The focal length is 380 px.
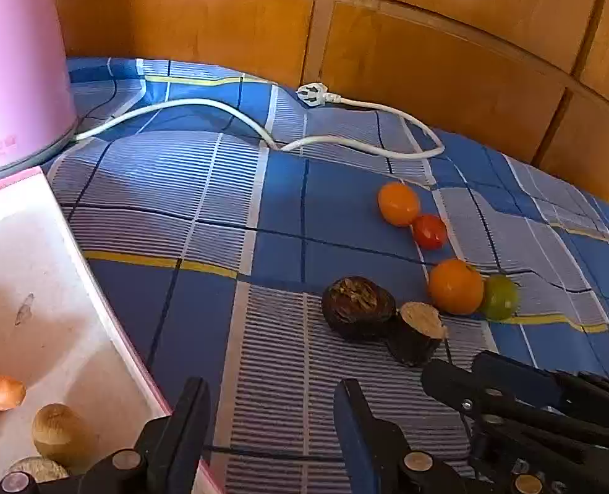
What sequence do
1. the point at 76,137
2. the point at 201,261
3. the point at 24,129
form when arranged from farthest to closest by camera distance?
the point at 76,137
the point at 24,129
the point at 201,261

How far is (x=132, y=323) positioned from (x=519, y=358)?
253 mm

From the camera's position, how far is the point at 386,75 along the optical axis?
45.0 cm

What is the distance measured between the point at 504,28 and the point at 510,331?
1.316 feet

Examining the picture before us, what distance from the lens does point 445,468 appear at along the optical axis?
0.070m

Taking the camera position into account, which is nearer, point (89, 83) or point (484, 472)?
point (484, 472)

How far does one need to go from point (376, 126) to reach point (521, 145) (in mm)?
278

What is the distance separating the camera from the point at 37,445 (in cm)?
10.7

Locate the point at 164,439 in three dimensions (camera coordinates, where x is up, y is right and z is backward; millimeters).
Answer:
(-45, -33, -77)

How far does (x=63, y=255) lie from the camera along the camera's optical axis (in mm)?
206

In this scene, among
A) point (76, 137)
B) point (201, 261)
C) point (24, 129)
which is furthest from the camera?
point (76, 137)

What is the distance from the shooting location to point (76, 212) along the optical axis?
9.45 inches

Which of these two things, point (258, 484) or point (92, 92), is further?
point (92, 92)

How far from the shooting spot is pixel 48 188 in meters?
0.211

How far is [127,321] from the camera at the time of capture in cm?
18.5

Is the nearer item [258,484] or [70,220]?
[258,484]

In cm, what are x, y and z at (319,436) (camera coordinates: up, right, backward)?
(-8.8, 0.9, -16.2)

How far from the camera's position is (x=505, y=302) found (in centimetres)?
24.2

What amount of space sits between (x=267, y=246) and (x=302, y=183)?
0.080 meters

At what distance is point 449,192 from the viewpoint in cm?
35.5

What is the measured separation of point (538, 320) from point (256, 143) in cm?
30.1

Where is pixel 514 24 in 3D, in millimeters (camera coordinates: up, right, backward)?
(305, 286, -389)

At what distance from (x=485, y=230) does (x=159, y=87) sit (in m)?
0.391
